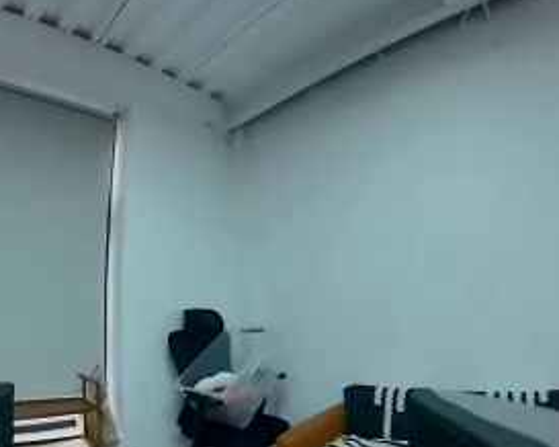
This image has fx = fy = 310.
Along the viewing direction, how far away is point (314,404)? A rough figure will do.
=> 189 centimetres
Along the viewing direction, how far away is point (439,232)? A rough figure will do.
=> 168 centimetres
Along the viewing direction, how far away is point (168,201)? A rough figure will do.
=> 205 centimetres
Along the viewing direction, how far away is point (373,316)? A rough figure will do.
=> 181 centimetres
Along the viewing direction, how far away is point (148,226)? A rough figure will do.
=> 188 centimetres
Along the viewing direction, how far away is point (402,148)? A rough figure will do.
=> 188 centimetres
